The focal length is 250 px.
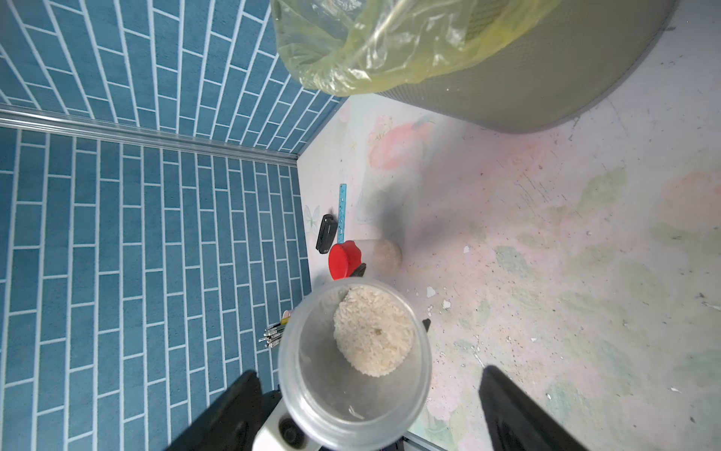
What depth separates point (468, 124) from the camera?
386 millimetres

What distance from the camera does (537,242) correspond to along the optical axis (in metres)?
0.318

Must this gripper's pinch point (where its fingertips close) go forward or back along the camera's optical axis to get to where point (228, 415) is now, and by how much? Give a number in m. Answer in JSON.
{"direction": "back", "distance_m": 0.022}

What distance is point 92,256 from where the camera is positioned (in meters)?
0.582

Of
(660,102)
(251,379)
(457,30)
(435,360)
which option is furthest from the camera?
(435,360)

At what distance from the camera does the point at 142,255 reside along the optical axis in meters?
0.635

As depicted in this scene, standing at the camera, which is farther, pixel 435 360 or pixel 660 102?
pixel 435 360

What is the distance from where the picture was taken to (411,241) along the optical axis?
48.3 cm

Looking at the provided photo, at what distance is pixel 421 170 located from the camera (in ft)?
1.505

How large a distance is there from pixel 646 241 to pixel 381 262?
0.330 metres

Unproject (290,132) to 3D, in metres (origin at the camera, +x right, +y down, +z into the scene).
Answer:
(-0.228, -0.294, 0.786)

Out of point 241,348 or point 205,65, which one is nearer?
point 205,65

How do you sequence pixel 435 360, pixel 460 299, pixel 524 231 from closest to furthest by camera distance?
pixel 524 231, pixel 460 299, pixel 435 360

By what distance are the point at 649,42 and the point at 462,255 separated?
281 mm

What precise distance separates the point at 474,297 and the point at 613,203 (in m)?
0.193

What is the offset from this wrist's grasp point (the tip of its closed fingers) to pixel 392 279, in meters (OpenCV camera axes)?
(0.060, 0.037, 0.426)

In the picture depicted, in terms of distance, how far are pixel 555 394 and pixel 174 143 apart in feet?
3.138

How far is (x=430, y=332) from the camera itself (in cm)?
45.1

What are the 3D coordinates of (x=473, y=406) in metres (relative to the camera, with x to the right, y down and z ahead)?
(0.169, 0.247, 0.389)

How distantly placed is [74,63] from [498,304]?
2.727ft

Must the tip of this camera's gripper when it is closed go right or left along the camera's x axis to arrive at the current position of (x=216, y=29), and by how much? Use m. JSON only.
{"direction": "left", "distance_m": 0.265}

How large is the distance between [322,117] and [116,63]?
17.28 inches

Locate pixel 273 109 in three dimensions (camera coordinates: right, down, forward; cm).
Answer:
(-24.1, -31.0, 67.7)

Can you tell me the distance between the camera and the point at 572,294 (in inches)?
11.50

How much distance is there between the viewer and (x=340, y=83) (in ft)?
0.493

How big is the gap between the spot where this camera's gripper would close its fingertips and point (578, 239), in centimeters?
31.2

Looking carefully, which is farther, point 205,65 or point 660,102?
point 205,65
